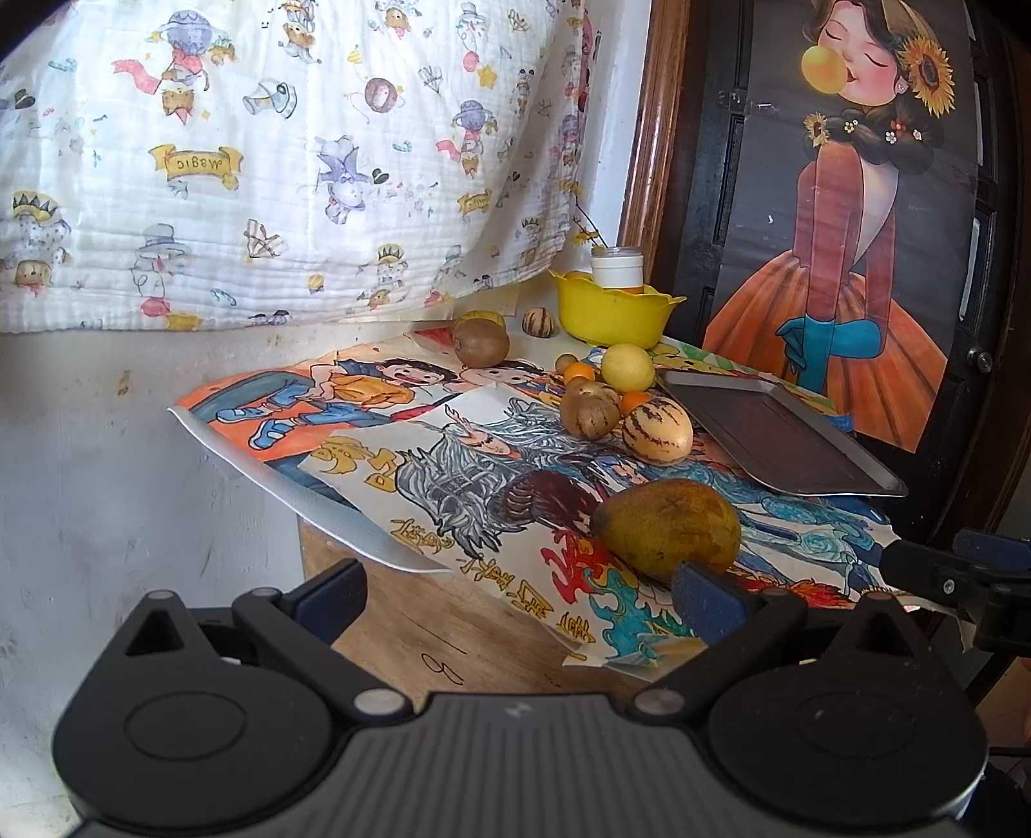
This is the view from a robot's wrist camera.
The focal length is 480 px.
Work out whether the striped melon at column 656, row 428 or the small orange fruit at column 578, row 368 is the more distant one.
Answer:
I'd go with the small orange fruit.
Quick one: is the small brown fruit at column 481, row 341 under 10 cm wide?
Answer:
Yes.
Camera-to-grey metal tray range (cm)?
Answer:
It's 44.3 cm away.
